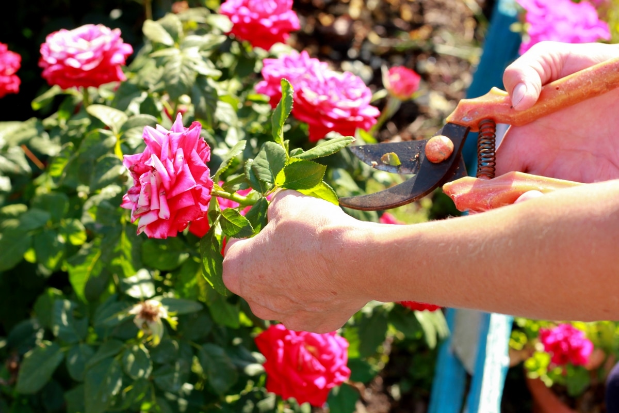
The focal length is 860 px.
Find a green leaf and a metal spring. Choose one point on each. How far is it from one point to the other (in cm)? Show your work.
Green leaf: at (212, 261), depth: about 51.2 cm
Metal spring: at (486, 149), depth: about 55.9 cm
Offset in the image plane: about 18.6 cm
Depth offset = 55.9 - 51.2 = 4.7 cm
Distance = sqrt(offset in the image plane^2 + depth offset^2) = sqrt(18.6^2 + 4.7^2) = 19.2 cm
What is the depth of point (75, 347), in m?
0.638
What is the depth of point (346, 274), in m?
0.464
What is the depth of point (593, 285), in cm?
39.9
